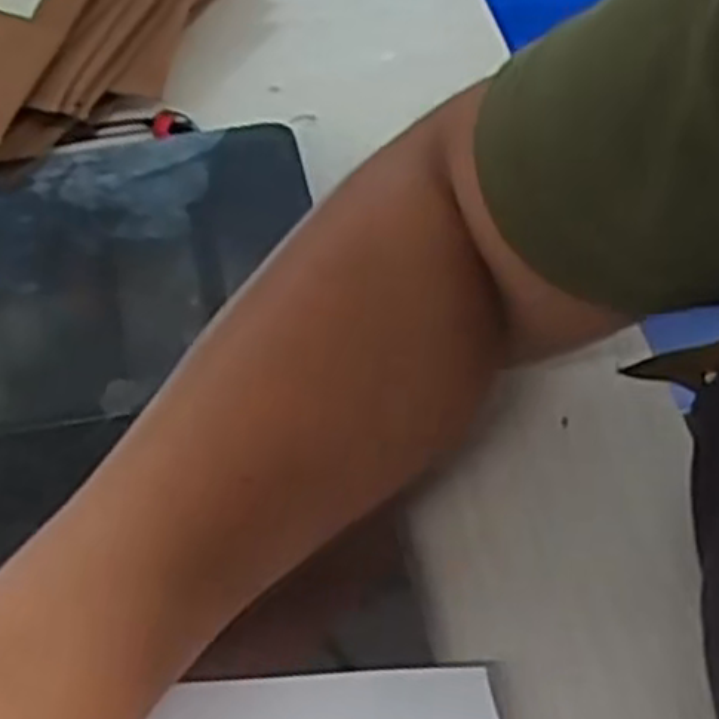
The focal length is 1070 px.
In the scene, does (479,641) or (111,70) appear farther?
(111,70)

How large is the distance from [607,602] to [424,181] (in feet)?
0.480

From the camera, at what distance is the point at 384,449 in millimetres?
323

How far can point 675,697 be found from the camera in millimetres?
334

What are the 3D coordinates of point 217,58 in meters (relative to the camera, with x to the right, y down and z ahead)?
(-0.069, -0.145, 0.510)

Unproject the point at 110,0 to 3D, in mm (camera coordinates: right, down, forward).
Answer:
(-115, -166, 485)

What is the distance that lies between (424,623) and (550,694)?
4.3 cm

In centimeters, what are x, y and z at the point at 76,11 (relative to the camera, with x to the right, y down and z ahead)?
(-12.9, -15.8, 47.4)

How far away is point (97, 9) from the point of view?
1.574 feet

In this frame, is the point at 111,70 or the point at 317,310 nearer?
the point at 317,310

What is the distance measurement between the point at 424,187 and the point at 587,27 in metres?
0.064

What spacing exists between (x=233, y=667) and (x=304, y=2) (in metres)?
0.366

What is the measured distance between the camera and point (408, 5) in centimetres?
54.8

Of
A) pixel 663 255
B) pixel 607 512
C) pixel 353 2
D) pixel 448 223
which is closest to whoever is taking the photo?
pixel 663 255

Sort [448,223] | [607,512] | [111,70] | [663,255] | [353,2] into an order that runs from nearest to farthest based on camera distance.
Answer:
1. [663,255]
2. [448,223]
3. [607,512]
4. [111,70]
5. [353,2]

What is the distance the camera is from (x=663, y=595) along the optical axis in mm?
352

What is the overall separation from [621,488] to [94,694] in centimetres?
19.7

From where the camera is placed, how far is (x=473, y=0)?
556mm

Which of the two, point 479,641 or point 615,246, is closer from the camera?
point 615,246

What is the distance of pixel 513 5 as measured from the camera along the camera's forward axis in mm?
935

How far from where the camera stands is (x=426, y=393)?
33.4 centimetres

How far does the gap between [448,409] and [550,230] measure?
6.7 centimetres

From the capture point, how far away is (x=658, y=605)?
351mm
